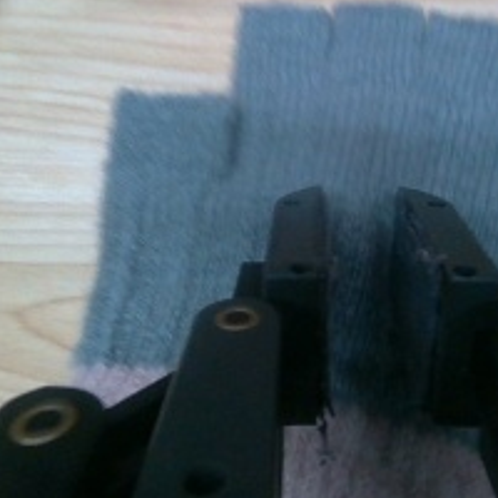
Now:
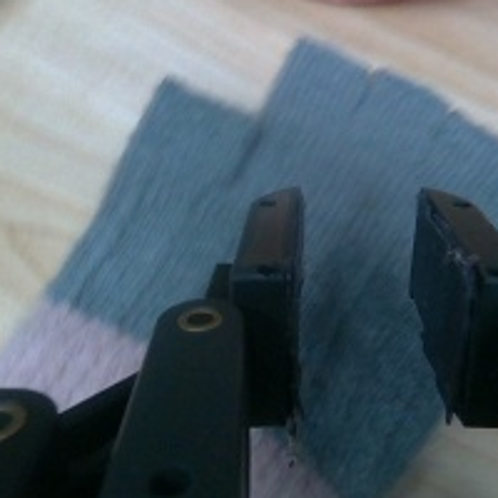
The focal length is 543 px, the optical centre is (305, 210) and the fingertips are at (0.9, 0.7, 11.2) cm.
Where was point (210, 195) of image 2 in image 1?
[212, 190]
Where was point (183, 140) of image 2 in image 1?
[162, 146]
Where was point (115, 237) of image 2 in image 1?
[129, 273]
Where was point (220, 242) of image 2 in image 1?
[242, 236]
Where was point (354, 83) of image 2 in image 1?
[316, 26]
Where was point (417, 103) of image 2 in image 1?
[388, 20]
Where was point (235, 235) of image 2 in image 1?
[256, 229]
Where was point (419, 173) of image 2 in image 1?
[421, 85]
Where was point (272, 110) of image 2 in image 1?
[243, 82]
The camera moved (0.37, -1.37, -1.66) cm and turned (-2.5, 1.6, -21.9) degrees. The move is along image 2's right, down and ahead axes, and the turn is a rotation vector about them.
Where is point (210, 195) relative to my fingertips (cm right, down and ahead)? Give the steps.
Same point in image 1: (212, 190)
Lens distortion: small
Without the rotation = (212, 190) rotated by (2.5, -1.6, 21.9) degrees = (215, 130)
Disparity in y = 130 − 195 = -65 px
Pixels from centre = 130 − 210 = -80 px
Depth = (focal length × move down − pixels from centre × move ahead) ÷ disparity = (543 × (-1.37) − (-80) × (-1.66)) ÷ (-65) = (-743.91 − 132.8) ÷ (-65) = -876.71 ÷ (-65) = 13.5 cm
Right of the camera = (x − centre x) × depth ÷ focal length = (210 − 305) × 13.5 ÷ 543 = -2.4 cm
Down from the camera = (y − centre y) × depth ÷ focal length = (195 − 210) × 13.5 ÷ 543 = -0.4 cm
Offset = (right, down, depth) − fingertips = (-2.4, -0.4, 13.5) − (0.9, 0.7, 11.2) = (-3.3, -1.1, 2.3) cm
If I closed now, would that point be between the fingertips? no
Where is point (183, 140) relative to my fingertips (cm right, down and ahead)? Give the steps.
Same point in image 1: (162, 146)
Lens distortion: small
Without the rotation = (162, 146) rotated by (2.5, -1.6, 21.9) degrees = (184, 69)
Disparity in y = 69 − 140 = -71 px
Pixels from centre = 69 − 210 = -141 px
Depth = (focal length × move down − pixels from centre × move ahead) ÷ disparity = (543 × (-1.37) − (-141) × (-1.66)) ÷ (-71) = (-743.91 − 234.06) ÷ (-71) = -977.97 ÷ (-71) = 13.8 cm
Right of the camera = (x − centre x) × depth ÷ focal length = (183 − 305) × 13.8 ÷ 543 = -3.1 cm
Down from the camera = (y − centre y) × depth ÷ focal length = (140 − 210) × 13.8 ÷ 543 = -1.8 cm
Offset = (right, down, depth) − fingertips = (-3.1, -1.8, 13.8) − (0.9, 0.7, 11.2) = (-4.0, -2.5, 2.6) cm
If I closed now, would that point be between the fingertips? no
